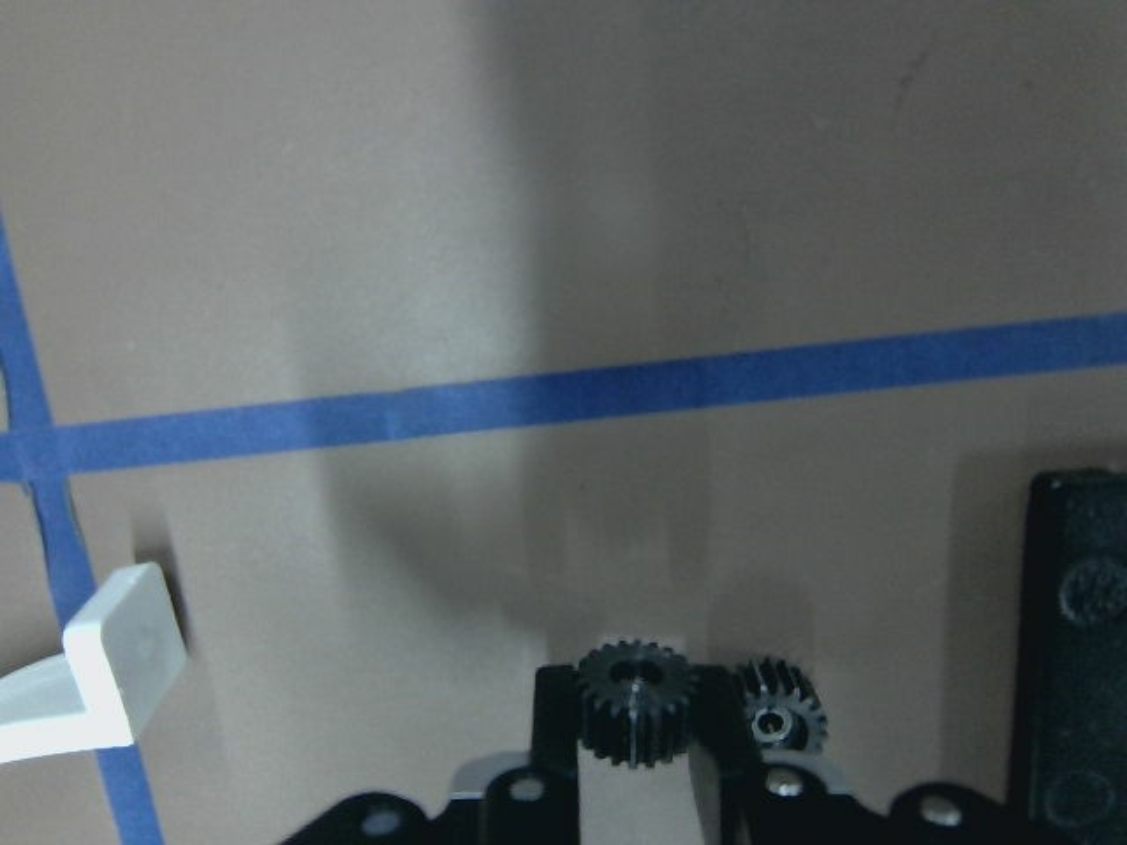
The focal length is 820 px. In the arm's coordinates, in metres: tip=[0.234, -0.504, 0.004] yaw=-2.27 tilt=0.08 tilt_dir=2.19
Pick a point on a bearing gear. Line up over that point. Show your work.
Bearing gear: pixel (636, 685)
Going straight down, the gripper lands at: (631, 718)
Gap right in the picture ≈ 0.000 m
Gap up in the picture ≈ 0.013 m
Picture right, in the arm's axes = (cos(yaw), sin(yaw)) = (cos(-2.27), sin(-2.27)) = (-0.644, -0.765)
Picture up, in the arm's axes = (-sin(yaw), cos(yaw)) = (0.765, -0.644)
Move = gap right × picture right + gap up × picture up = 0.000 × (-0.644, -0.765) + 0.013 × (0.765, -0.644) = (0.010, -0.008) m
Target = tip + move = (0.234, -0.504) + (0.010, -0.008) = (0.244, -0.512) m
Length of the move = √(0.010² + (-0.008)²) = 0.013 m
Lined up before the move (within 0.02 m)? 0.013 < 0.02, so yes
